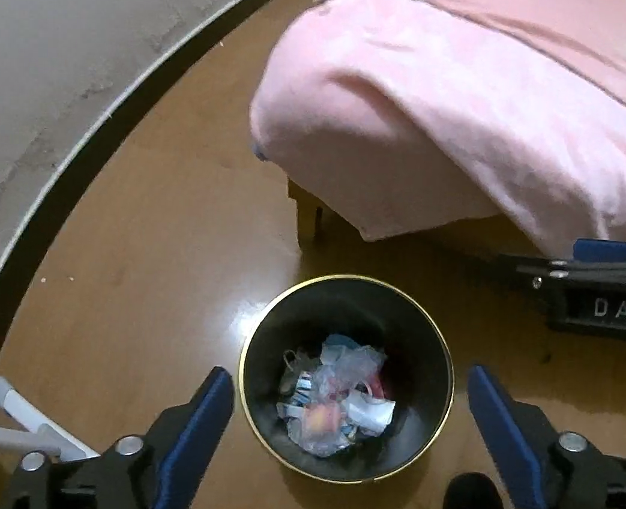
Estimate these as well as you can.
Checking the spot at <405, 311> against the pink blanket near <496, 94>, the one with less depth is the pink blanket near <496, 94>.
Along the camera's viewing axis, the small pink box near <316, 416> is 20.1 inches out.
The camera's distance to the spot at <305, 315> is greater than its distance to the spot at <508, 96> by 6.4 inches.
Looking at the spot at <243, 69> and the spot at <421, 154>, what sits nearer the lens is the spot at <421, 154>.
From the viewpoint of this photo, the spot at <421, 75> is 12.5 inches away.
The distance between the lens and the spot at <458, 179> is 13.1 inches.
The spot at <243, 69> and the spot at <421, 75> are 34.1 inches apart.
